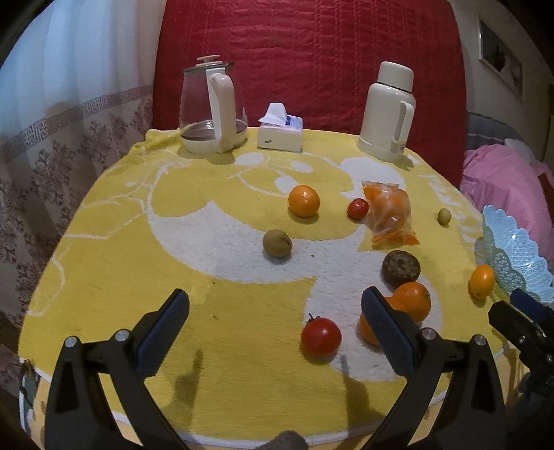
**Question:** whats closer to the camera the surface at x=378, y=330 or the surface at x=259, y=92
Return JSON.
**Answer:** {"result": "surface at x=378, y=330"}

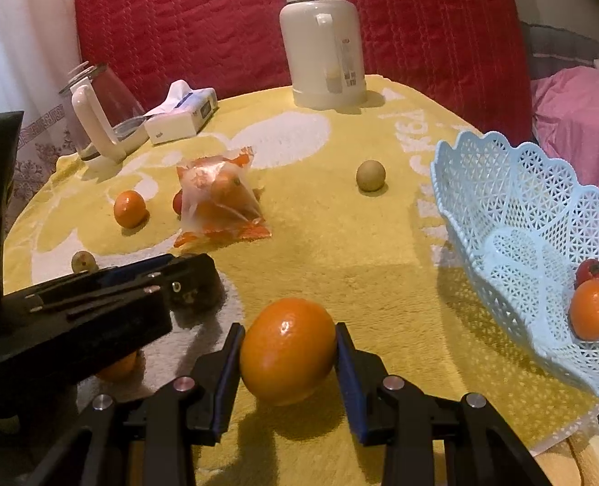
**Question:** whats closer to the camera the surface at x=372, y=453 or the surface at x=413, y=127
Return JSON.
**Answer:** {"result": "surface at x=372, y=453"}

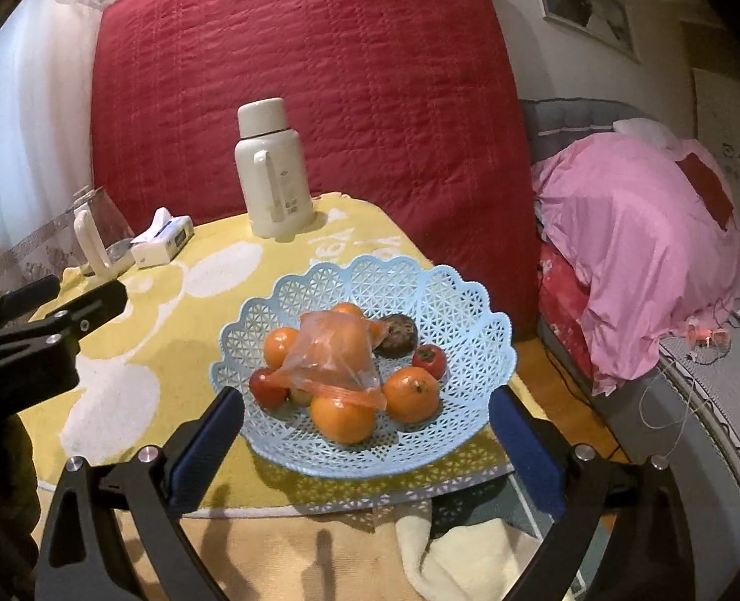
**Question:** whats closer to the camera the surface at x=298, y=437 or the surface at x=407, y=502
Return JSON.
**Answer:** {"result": "surface at x=407, y=502"}

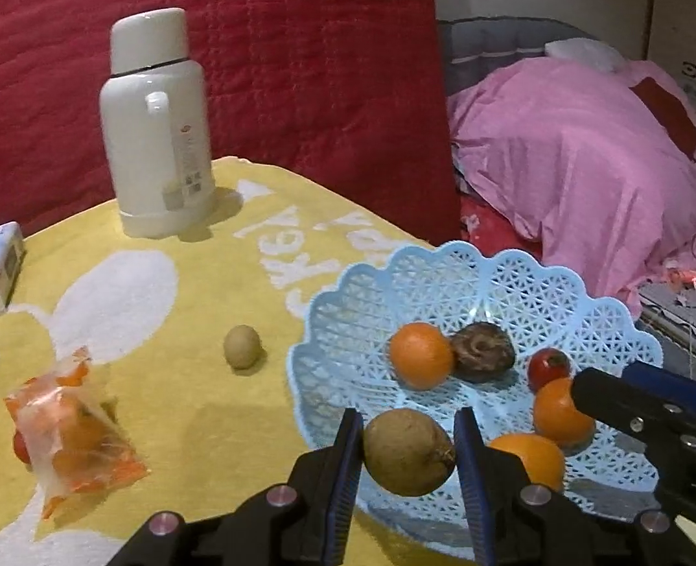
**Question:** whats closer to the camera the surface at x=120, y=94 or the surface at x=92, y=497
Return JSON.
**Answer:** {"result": "surface at x=92, y=497"}

